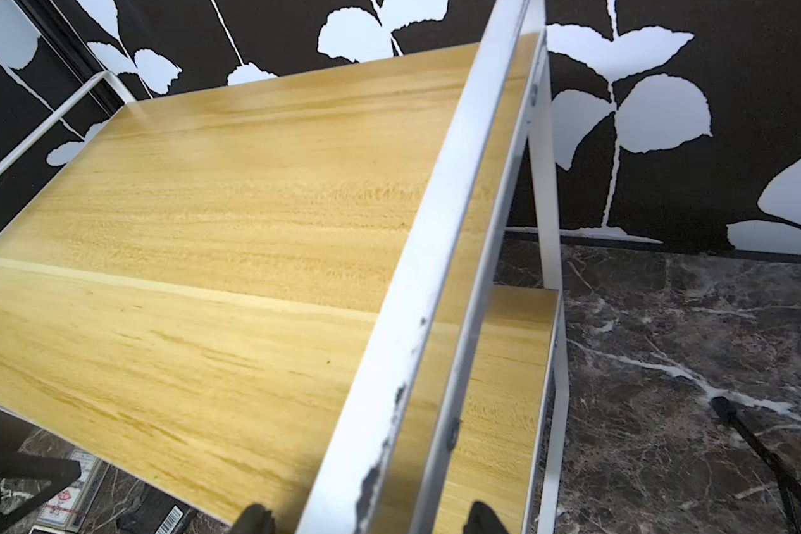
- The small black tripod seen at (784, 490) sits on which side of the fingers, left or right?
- right
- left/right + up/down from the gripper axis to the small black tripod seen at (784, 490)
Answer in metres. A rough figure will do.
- right by 0.29 metres / down by 0.17 metres
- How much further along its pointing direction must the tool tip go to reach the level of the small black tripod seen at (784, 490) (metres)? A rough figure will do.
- about 0.14 metres
